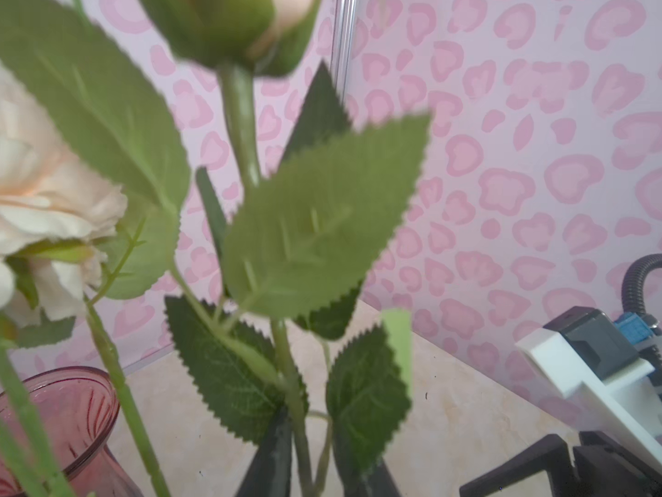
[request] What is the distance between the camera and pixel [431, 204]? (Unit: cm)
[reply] 65.2 cm.
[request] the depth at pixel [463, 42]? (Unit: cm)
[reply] 54.0 cm.
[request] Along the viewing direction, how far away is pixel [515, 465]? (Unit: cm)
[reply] 22.0 cm.
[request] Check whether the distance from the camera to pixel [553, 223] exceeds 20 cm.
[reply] Yes.
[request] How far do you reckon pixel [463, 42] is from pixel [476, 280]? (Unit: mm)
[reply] 409 mm.
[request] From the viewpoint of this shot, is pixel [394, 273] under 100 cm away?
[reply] Yes.
